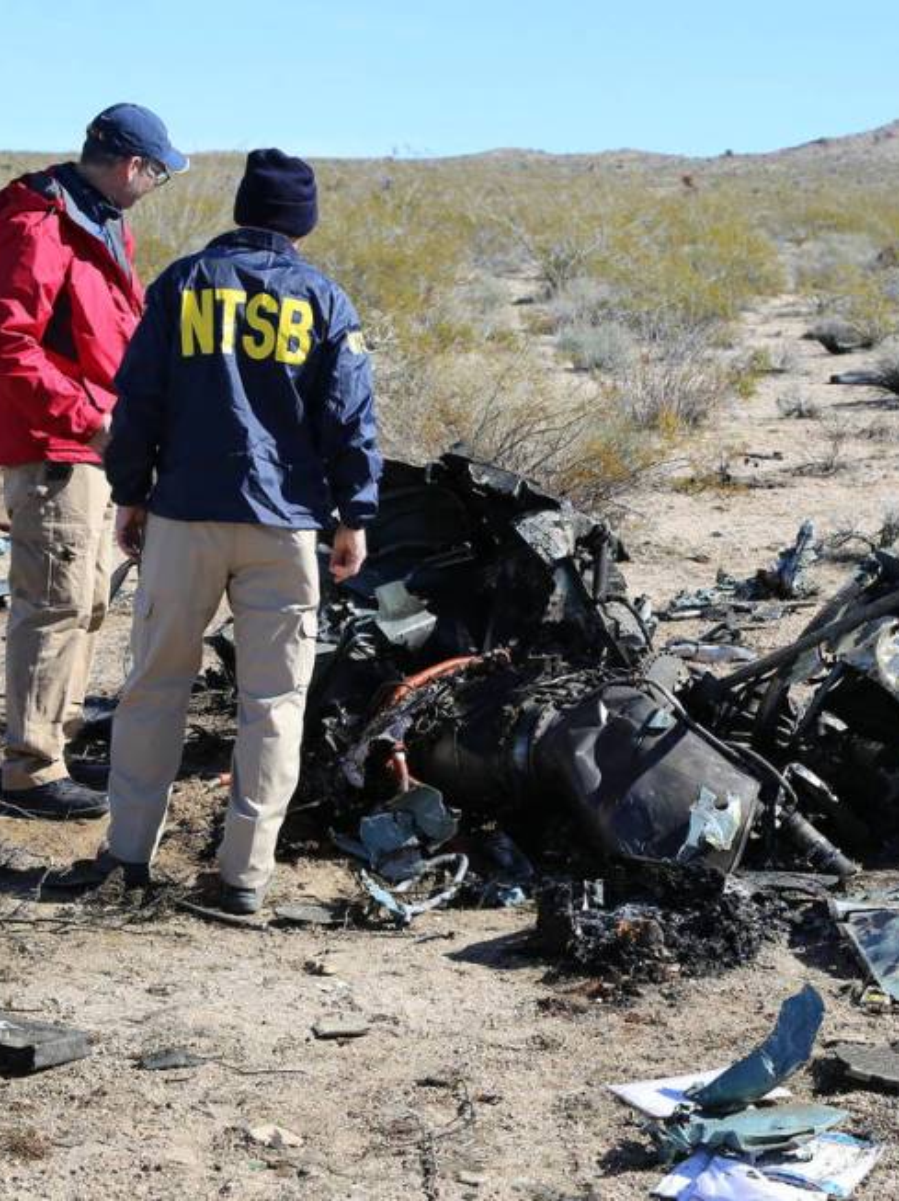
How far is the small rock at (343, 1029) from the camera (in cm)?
436.5
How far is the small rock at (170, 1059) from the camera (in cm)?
413.7
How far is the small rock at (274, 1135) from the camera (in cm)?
379.7
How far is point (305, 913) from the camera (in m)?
5.148
